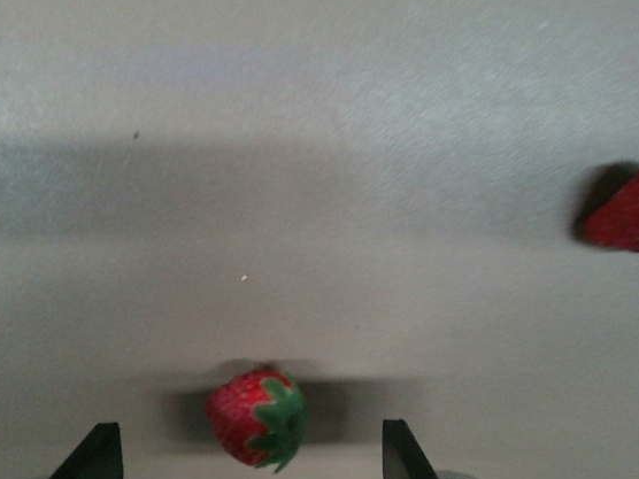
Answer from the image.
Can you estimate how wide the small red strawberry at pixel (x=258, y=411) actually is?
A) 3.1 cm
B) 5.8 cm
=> A)
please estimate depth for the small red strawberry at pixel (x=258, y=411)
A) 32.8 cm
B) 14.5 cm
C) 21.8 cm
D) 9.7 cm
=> B)
